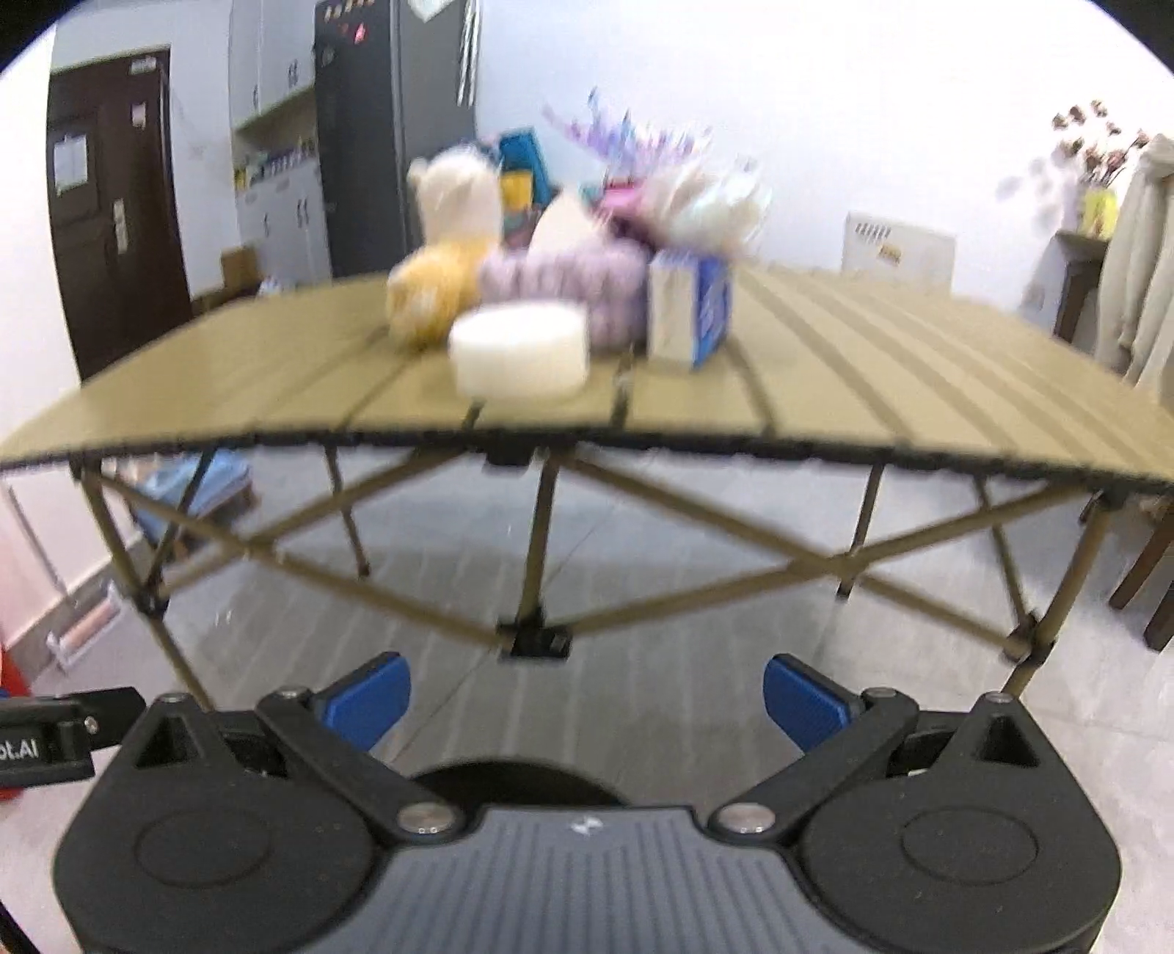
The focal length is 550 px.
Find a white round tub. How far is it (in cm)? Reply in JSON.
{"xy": [519, 351], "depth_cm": 21.7}
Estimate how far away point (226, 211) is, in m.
2.50
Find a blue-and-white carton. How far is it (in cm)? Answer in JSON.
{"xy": [692, 305], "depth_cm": 24.0}
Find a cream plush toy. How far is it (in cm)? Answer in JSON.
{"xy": [459, 195], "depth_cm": 28.7}
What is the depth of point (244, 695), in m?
0.69
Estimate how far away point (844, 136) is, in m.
1.48
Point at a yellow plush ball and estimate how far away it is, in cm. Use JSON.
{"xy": [426, 294], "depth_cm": 28.4}
